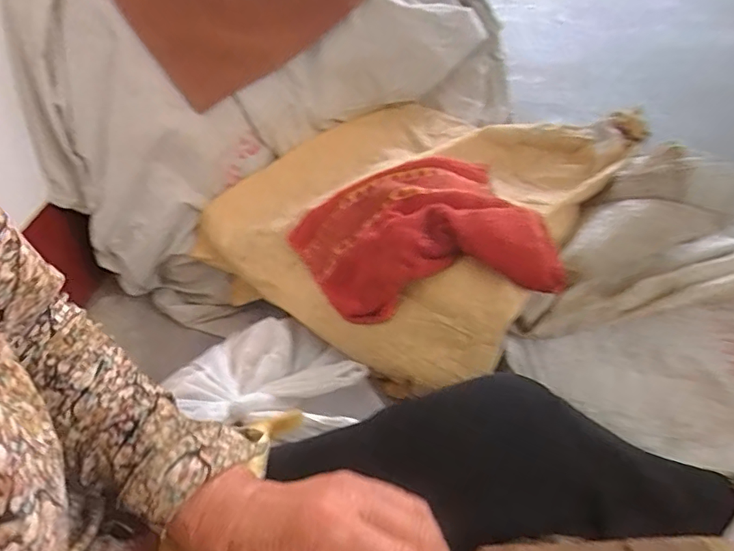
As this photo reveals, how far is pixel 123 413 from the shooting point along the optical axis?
0.30m

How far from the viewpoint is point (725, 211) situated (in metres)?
0.53

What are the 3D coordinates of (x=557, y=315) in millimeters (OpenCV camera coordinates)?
(198, 41, 531)

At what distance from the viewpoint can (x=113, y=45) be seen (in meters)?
0.76

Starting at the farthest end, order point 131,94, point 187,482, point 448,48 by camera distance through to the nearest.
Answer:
1. point 448,48
2. point 131,94
3. point 187,482

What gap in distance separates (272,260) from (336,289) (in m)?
0.12

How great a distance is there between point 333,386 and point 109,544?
0.33m

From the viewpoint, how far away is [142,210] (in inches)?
32.44

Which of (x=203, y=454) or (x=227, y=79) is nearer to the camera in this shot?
(x=203, y=454)

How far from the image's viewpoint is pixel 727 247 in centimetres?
59.5

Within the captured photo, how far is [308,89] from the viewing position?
89.2 centimetres

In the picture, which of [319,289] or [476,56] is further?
[476,56]

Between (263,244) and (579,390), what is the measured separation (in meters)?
0.45

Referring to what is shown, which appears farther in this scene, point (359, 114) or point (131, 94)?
point (359, 114)

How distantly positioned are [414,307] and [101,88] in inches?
23.10

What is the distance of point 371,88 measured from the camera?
954 millimetres

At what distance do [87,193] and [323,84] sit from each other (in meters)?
0.43

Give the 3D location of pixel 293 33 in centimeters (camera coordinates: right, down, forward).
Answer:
(-12.1, -40.1, 85.1)

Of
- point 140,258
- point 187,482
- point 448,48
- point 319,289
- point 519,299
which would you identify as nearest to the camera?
point 187,482

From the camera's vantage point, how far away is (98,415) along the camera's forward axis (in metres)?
0.29

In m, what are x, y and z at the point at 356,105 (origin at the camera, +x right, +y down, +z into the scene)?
(-0.020, -0.314, 0.946)

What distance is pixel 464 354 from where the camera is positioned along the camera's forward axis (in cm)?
53.4

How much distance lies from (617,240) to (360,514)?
0.41 m
